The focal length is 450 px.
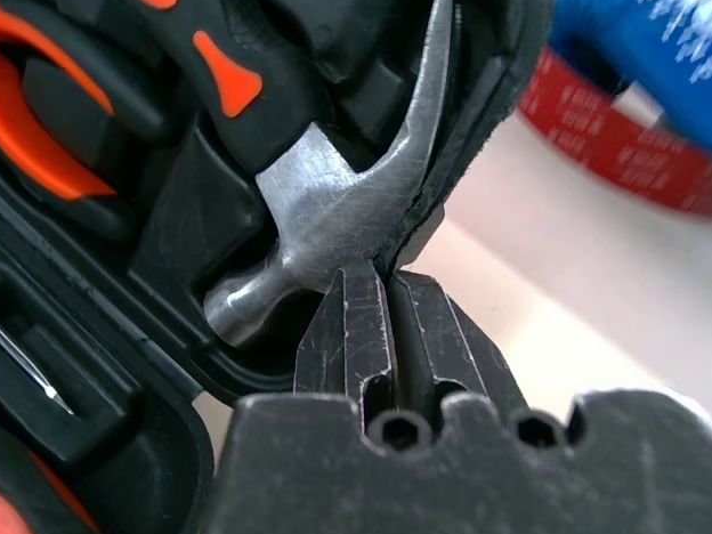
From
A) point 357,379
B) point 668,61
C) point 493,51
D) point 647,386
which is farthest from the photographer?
point 668,61

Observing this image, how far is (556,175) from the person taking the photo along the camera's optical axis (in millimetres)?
296

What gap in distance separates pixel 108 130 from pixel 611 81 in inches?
12.06

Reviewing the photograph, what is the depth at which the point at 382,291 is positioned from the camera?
88 mm

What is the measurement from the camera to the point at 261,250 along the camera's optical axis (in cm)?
13.1

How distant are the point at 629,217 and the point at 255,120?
26.1 centimetres

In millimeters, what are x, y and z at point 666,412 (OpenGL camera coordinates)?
(36, -17, -52)

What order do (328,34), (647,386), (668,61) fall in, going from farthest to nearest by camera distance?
(668,61)
(647,386)
(328,34)

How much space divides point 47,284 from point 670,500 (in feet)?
0.542

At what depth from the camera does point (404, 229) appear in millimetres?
102

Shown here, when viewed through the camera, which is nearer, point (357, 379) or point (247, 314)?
point (357, 379)

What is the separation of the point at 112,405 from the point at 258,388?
0.043m

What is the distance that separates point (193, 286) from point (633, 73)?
0.294 meters

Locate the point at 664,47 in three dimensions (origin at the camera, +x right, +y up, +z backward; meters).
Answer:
(0.180, 0.128, -0.264)

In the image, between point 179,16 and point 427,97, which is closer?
point 427,97

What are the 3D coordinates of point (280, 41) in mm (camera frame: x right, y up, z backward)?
(-19, 56, -113)

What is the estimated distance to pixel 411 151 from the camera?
9.4 cm

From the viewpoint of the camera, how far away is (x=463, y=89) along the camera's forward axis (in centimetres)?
9.0

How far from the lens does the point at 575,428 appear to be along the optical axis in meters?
0.053

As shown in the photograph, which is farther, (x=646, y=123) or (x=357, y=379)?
(x=646, y=123)

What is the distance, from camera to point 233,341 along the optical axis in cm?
13.7

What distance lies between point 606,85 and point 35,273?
0.341 meters

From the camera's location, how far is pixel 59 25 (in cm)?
13.2
